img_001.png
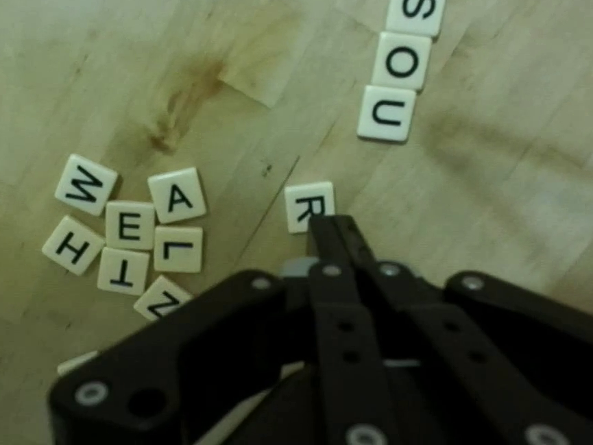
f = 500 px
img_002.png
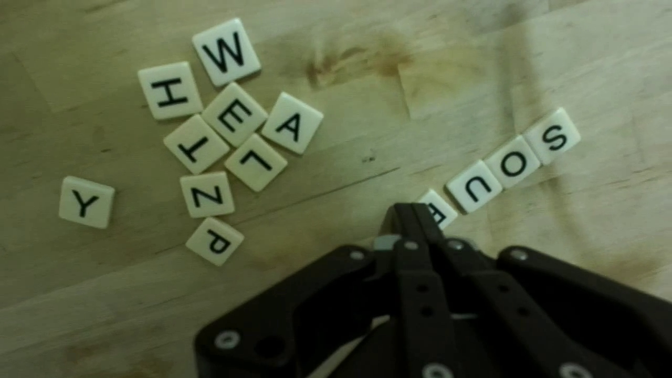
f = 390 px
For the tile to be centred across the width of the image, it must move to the right.
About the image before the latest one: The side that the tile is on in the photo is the left.
